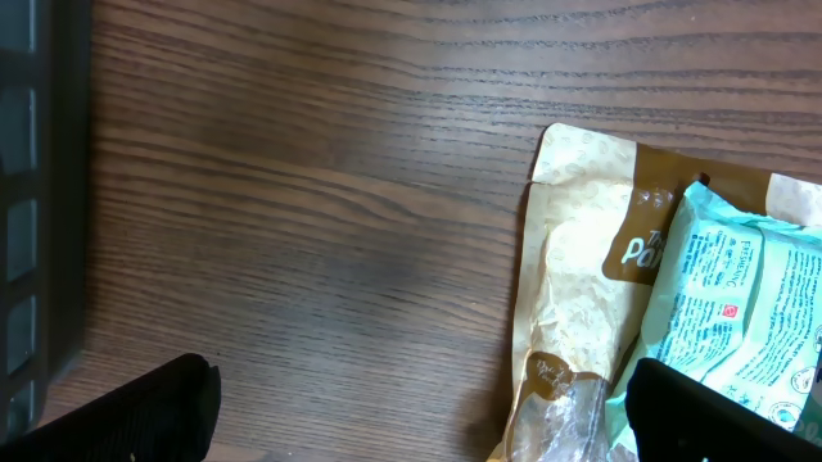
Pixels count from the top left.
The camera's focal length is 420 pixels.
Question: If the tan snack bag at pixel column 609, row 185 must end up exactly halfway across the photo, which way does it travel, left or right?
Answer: Left

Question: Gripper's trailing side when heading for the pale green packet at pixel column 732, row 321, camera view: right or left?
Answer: Left

